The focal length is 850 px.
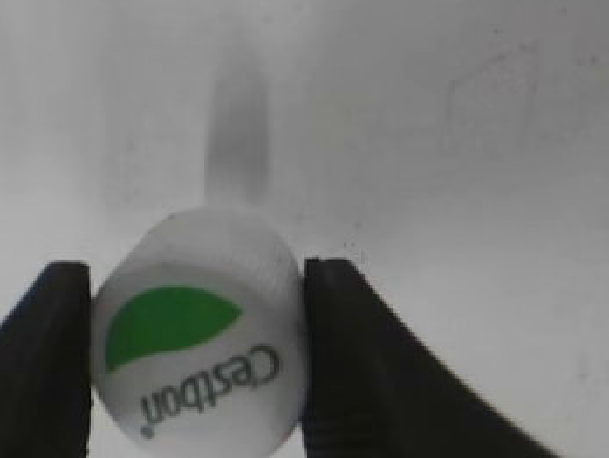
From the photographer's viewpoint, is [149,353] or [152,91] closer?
[149,353]

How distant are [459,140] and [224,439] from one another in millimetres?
61

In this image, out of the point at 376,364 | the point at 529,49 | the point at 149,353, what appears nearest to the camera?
the point at 376,364

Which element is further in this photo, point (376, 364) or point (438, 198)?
point (438, 198)

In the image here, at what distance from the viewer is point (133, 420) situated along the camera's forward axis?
0.116 metres

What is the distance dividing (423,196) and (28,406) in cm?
8.2

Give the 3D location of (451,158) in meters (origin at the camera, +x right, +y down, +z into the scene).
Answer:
(0.024, -0.012, 0.143)

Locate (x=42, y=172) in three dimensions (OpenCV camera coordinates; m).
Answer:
(-0.046, -0.010, 0.146)

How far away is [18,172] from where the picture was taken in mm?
146

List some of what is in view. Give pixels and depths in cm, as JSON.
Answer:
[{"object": "cap", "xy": [201, 338], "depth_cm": 11.1}]

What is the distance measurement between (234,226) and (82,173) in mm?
37

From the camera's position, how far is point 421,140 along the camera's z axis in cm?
14.2

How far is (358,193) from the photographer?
0.478 feet

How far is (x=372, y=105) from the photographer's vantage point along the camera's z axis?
140mm

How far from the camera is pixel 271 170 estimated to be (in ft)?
0.471

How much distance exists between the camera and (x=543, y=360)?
0.515 feet

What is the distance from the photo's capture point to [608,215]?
14.6 cm
